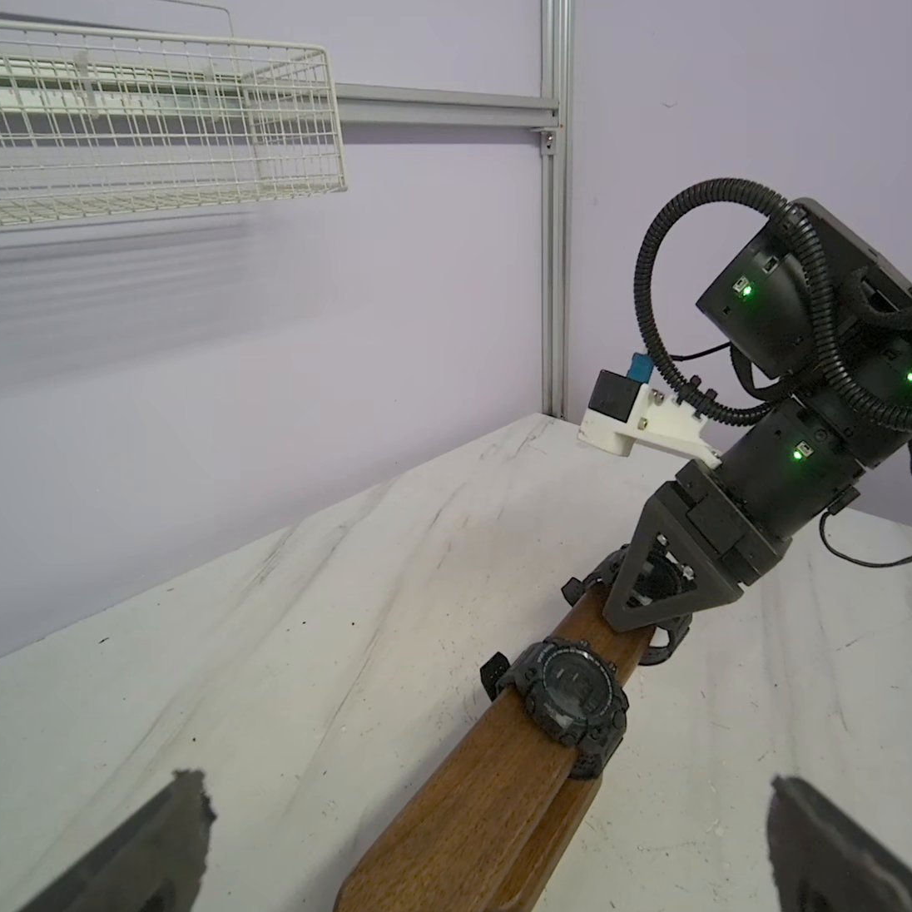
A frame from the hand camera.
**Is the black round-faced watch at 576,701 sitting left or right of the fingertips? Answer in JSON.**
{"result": "right"}

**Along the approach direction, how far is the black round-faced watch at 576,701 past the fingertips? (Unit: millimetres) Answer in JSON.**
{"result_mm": 149}

